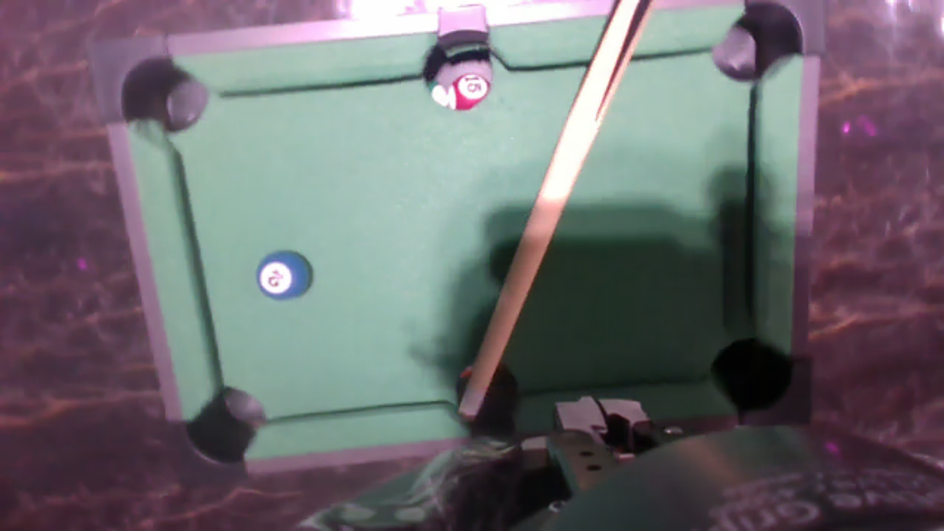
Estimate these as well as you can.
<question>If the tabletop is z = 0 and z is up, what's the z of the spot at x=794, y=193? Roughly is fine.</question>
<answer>Relative to the tabletop, the height of the spot at x=794, y=193 is 2 cm.</answer>
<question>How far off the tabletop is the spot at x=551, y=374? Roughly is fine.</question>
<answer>Measured up from the tabletop, the spot at x=551, y=374 is at 0 cm.</answer>
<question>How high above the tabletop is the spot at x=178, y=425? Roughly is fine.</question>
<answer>Relative to the tabletop, the height of the spot at x=178, y=425 is 2 cm.</answer>
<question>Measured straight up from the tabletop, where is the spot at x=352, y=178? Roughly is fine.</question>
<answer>Relative to the tabletop, the height of the spot at x=352, y=178 is 0 cm.</answer>
